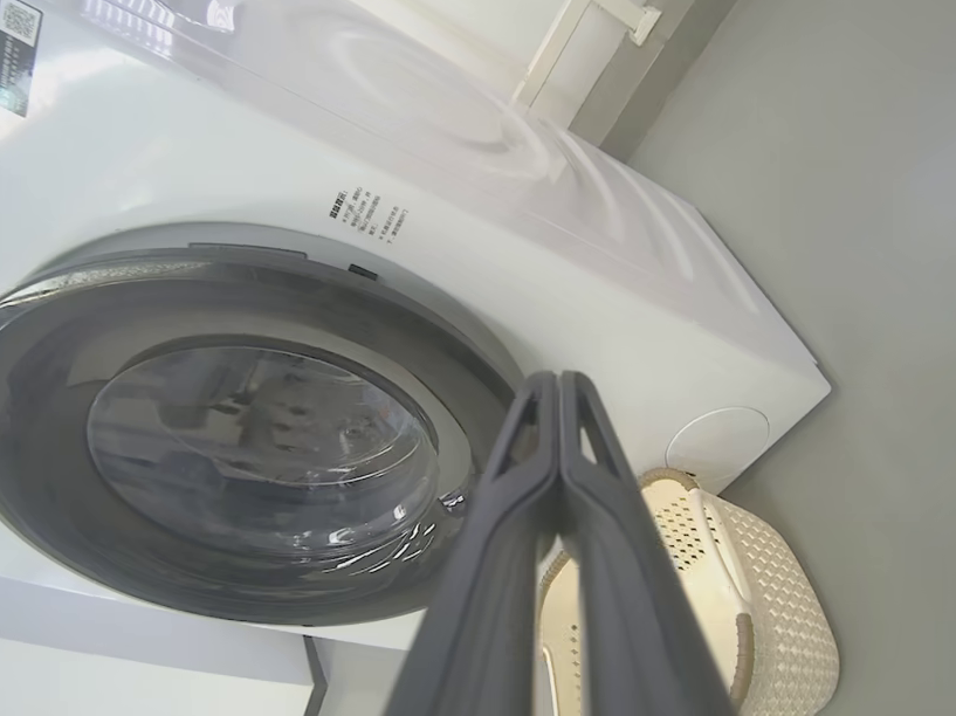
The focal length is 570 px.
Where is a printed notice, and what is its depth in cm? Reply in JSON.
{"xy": [373, 215], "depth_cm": 37.6}
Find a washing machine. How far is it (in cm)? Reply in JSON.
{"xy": [207, 253], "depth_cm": 34.6}
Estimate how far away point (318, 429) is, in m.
0.54
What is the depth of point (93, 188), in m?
0.35
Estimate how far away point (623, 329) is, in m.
0.45
